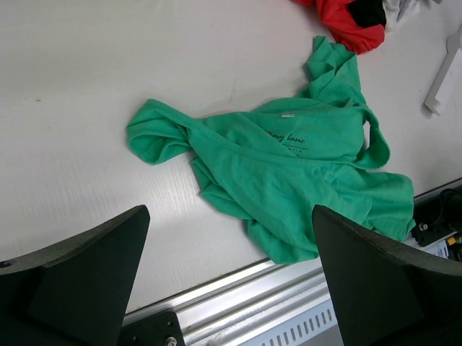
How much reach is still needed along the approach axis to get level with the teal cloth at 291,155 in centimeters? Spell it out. fifteen centimetres
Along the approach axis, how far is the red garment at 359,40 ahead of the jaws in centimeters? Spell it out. thirty-eight centimetres
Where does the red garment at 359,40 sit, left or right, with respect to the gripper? right
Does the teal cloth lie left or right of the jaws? right
